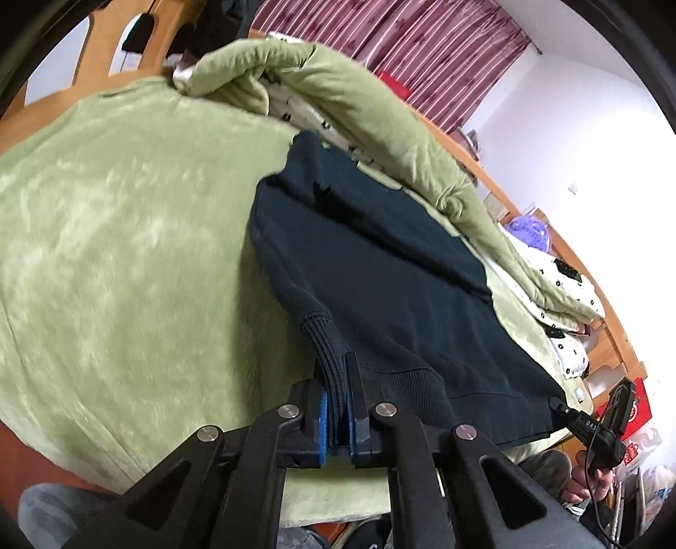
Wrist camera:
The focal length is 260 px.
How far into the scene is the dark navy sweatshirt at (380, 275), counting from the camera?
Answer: I'd say 12.7 inches.
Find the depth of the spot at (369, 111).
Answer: I'd say 22.0 inches.
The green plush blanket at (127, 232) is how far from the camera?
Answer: It's 6.6 inches away.
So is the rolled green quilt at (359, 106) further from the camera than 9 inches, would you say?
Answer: yes
